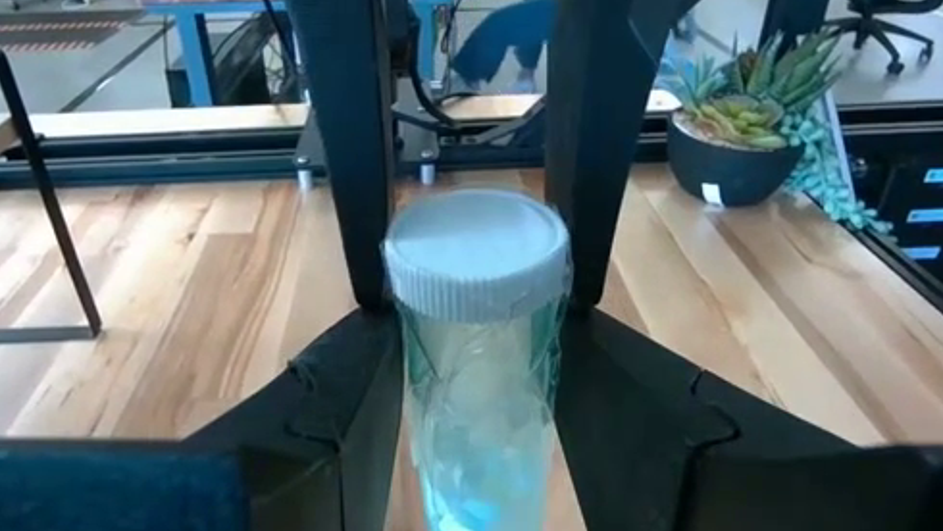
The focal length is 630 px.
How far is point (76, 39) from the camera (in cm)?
412.6
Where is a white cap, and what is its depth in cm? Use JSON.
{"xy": [476, 243], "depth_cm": 9.4}
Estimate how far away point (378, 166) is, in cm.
9.8
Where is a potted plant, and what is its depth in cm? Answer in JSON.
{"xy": [738, 147], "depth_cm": 44.9}
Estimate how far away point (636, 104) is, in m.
0.10
